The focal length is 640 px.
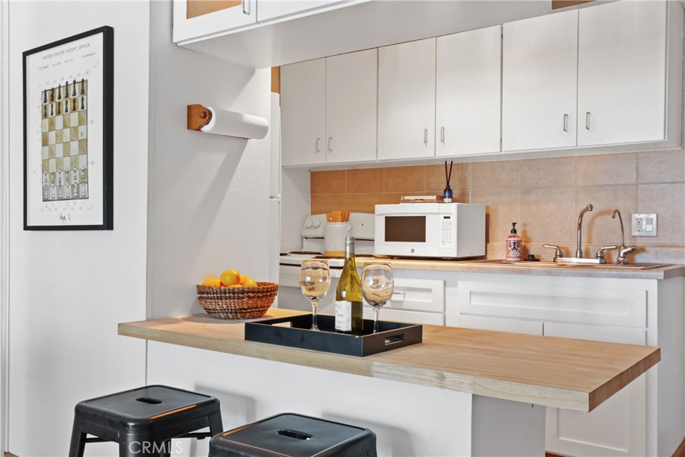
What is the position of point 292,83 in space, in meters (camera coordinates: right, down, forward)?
(-0.35, -1.01, 4.47)

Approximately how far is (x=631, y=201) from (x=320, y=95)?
2.04 metres

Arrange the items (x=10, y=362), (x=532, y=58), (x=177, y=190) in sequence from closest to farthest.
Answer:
(x=177, y=190)
(x=10, y=362)
(x=532, y=58)

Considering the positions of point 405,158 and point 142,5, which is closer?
point 142,5

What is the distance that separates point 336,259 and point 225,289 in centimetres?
193

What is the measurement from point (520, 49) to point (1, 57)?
8.08 ft

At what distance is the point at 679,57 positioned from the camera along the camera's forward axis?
313 centimetres

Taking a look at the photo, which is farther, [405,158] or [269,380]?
[405,158]

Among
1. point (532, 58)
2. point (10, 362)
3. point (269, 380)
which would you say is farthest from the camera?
point (532, 58)

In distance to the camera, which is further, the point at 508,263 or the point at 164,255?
the point at 508,263

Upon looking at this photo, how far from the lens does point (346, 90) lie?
414cm

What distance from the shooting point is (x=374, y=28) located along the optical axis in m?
1.90

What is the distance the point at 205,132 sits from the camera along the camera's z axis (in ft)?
7.13

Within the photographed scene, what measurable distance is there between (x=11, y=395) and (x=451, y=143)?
2.52m

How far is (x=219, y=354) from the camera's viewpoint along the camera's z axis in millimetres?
1912

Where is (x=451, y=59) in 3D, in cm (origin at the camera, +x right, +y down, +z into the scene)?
(62, -96, 363)

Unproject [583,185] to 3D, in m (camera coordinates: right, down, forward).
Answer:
(1.32, -0.24, 3.50)

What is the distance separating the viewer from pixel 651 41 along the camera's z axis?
9.83ft

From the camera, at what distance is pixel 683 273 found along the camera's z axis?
122 inches

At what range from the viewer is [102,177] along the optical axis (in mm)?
2174

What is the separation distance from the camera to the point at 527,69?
11.0 feet

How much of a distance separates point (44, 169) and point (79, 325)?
60 cm

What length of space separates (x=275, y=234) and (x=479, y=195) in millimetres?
1752
